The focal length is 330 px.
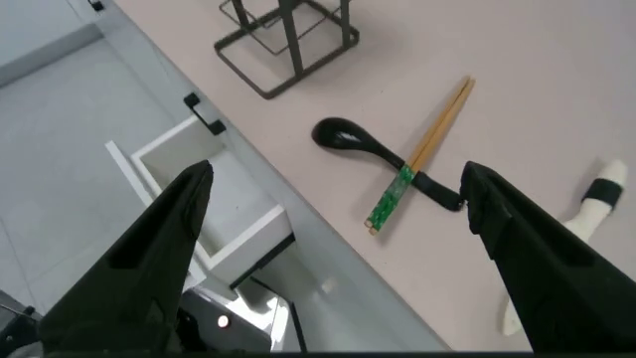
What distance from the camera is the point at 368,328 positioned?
2.230 feet

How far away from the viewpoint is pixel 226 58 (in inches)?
16.28

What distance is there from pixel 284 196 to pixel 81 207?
1123mm

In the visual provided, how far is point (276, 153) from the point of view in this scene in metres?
0.35

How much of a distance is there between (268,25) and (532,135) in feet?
1.17

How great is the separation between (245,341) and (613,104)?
2.641ft

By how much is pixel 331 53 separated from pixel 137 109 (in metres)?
1.24

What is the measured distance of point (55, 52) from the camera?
5.004 ft

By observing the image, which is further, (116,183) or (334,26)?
(116,183)

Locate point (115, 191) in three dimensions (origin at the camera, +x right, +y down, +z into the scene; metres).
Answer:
(-0.757, 0.044, 1.228)

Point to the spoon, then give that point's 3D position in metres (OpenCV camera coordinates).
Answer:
(358, 142), at (0.044, -0.037, 0.324)

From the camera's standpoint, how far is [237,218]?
76.7 cm

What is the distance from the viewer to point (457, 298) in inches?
10.85

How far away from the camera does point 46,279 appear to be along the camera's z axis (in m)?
1.13

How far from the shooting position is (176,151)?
754mm

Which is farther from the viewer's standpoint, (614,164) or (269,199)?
(269,199)

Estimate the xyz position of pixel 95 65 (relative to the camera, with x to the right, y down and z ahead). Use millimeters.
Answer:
(-1029, -541, 1512)

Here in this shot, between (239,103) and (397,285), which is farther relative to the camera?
(239,103)
